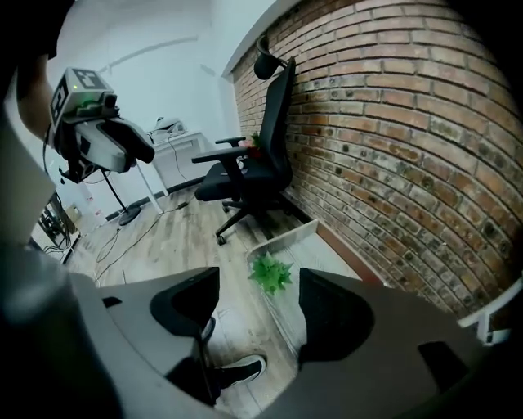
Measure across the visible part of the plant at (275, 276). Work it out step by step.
Actual span ≈ 10.0 cm
Edges: (252, 266), (290, 283)
Span in the image = √((290 - 252)² + (283 - 266)²) = 42 px
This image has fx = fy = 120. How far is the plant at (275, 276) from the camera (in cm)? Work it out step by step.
Distance = focal length × actual span / span in the image = 120 × 10.0 / 42 = 28.6 cm
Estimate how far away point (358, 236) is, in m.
0.545
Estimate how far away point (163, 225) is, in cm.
115.6
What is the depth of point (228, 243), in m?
0.913
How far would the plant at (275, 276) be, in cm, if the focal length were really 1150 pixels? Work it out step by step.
Distance = focal length × actual span / span in the image = 1150 × 10.0 / 42 = 273.8 cm
